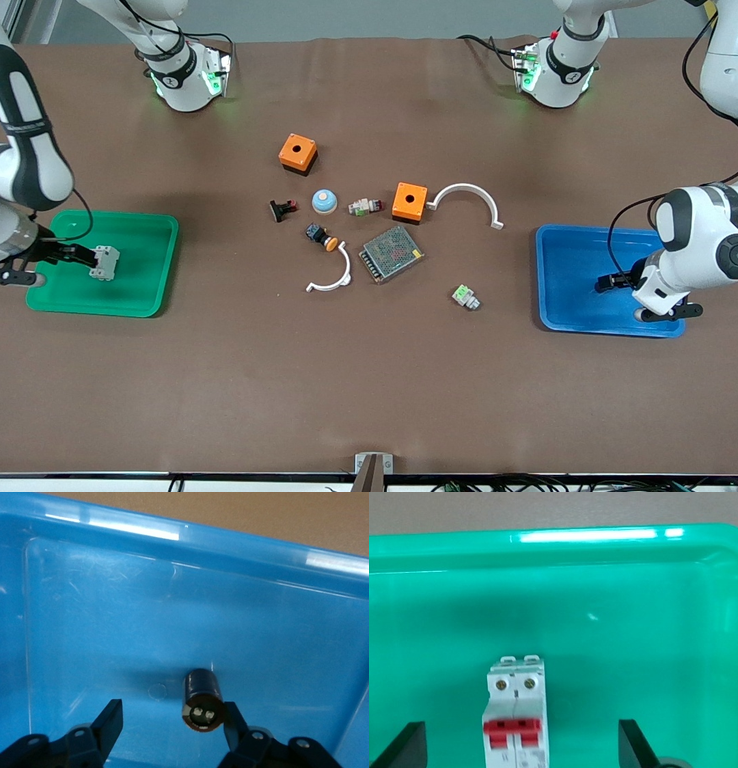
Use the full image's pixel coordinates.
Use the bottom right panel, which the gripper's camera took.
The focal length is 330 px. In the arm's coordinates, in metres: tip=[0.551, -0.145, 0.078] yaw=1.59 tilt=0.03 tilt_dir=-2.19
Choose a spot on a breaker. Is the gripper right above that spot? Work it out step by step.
Breaker: at (516, 729)
Where the gripper would land: (526, 701)
Gap right in the picture: about -0.005 m
Gap up in the picture: about -0.012 m
Picture right, in the arm's axes = (cos(yaw), sin(yaw)) = (cos(1.59), sin(1.59)) = (-0.019, 1.000)
Picture up, in the arm's axes = (-sin(yaw), cos(yaw)) = (-1.000, -0.019)
Move = gap right * picture right + gap up * picture up = -0.005 * (-0.019, 1.000) + (-0.012) * (-1.000, -0.019) = (0.012, -0.005) m
New position = tip + move = (0.551, -0.145) + (0.012, -0.005) = (0.563, -0.150) m
Length of the move = sqrt(0.012^2 + (-0.005)^2) = 0.013 m
Lined up (within 0.02 m)? 0.013 < 0.02, so yes
